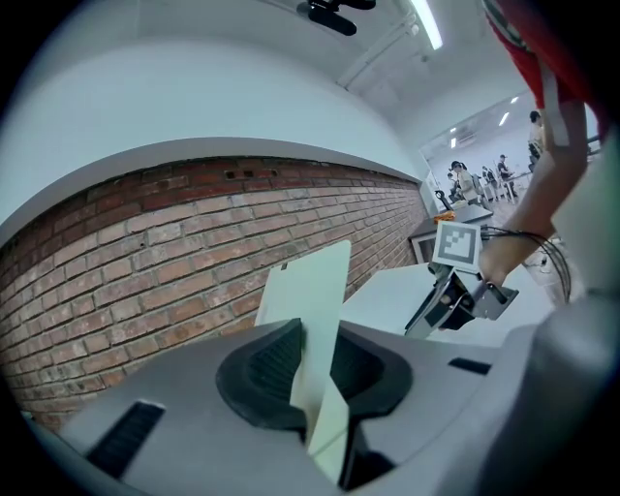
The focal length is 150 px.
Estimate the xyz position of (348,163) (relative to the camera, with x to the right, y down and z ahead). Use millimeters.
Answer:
(256, -562, 869)

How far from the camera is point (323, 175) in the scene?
790 millimetres

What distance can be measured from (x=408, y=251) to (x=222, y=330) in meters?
1.54

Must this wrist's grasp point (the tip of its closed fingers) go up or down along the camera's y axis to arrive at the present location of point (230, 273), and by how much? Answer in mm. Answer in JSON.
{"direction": "down", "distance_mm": 28}

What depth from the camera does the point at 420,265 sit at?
1.941ft

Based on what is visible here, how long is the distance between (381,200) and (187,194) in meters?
1.29

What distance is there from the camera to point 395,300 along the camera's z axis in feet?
1.46

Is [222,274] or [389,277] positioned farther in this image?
[389,277]

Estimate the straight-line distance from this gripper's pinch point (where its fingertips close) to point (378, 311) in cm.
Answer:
41.7

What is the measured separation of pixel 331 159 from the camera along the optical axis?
0.76 meters

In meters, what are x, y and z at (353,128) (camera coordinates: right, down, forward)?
(0.348, -0.955, 0.946)

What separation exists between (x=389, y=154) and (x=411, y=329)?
5.794ft

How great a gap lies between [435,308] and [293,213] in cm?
57.2

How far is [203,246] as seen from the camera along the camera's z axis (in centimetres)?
40.3

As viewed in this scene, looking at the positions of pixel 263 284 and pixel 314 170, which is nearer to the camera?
pixel 263 284

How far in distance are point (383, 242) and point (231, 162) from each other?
3.394 ft

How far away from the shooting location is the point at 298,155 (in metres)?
0.63

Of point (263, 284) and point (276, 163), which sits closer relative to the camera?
point (263, 284)

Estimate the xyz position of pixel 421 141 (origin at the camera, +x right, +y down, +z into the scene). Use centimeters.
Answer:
(218.8, -207.4, 205.0)

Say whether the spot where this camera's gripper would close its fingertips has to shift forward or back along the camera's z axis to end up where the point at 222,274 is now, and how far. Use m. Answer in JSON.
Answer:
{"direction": "forward", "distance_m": 0.307}

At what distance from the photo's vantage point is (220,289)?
15.91 inches

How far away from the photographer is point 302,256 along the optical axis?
1.955 feet

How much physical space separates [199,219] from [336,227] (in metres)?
0.61

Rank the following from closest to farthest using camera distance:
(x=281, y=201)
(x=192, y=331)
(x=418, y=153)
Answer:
(x=192, y=331)
(x=281, y=201)
(x=418, y=153)

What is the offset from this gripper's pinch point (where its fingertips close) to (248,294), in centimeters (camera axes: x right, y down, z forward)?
(-20.7, 10.0, 33.7)

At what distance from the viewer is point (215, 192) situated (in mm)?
454

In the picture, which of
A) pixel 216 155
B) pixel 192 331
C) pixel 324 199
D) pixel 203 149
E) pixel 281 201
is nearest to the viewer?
pixel 192 331
